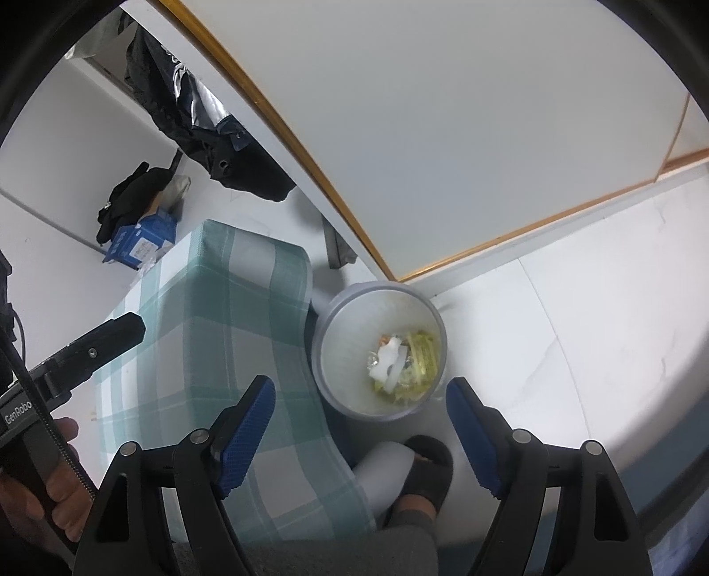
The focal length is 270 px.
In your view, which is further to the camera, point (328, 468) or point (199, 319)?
point (328, 468)

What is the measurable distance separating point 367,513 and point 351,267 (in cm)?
56.0

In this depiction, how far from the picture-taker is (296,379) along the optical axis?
380 mm

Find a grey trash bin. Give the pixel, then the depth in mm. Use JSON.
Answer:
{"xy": [336, 310], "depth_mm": 431}

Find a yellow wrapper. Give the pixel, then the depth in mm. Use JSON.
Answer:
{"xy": [420, 349], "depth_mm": 522}

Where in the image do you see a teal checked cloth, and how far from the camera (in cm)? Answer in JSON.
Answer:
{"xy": [212, 320], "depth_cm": 27.1}

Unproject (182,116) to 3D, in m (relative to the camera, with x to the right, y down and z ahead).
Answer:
(-0.234, -0.251, 0.236)

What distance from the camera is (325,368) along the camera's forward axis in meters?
0.423

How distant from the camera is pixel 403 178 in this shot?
250mm

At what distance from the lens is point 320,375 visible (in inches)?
16.19

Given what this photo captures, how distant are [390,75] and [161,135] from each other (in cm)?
254.9

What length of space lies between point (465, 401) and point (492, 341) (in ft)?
1.682

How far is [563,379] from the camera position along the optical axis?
44.6cm

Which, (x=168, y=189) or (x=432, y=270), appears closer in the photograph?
(x=432, y=270)

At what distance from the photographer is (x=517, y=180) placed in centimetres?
27.8

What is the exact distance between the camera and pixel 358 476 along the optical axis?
373mm

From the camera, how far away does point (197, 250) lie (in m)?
0.284

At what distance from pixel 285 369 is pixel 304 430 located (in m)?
0.088

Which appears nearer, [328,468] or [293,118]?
[293,118]

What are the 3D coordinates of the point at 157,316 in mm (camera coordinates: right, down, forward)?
(-271, 13, 293)
